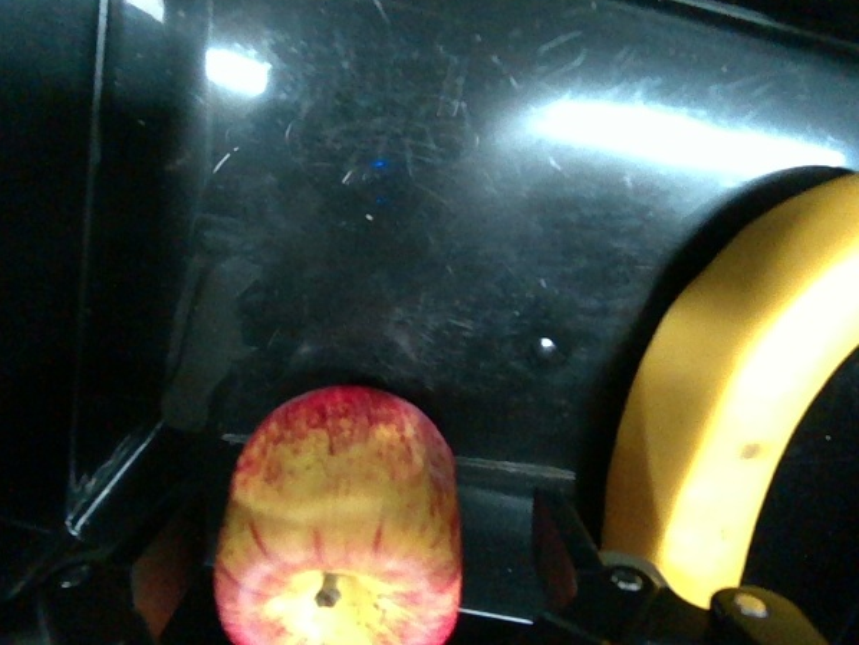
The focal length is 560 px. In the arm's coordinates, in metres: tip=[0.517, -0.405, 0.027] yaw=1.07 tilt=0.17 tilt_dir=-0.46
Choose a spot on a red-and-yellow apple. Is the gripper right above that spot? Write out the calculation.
Red-and-yellow apple: at (338, 517)
Spot straight below the gripper: (368, 516)
Offset right in the picture ≈ -0.004 m
Offset up in the picture ≈ 0.024 m
Picture right, in the arm's axes = (cos(yaw), sin(yaw)) = (cos(1.07), sin(1.07)) = (0.480, 0.877)
Picture up, in the arm's axes = (-sin(yaw), cos(yaw)) = (-0.877, 0.480)
Move = offset right * picture right + offset up * picture up = -0.004 * (0.480, 0.877) + 0.024 * (-0.877, 0.480) = (-0.023, 0.008) m
New position = tip + move = (0.517, -0.405) + (-0.023, 0.008) = (0.494, -0.397) m
Length of the move = sqrt((-0.023)^2 + 0.008^2) = 0.024 m
Lined up (within 0.02 m)? 0.024 >= 0.02, so no
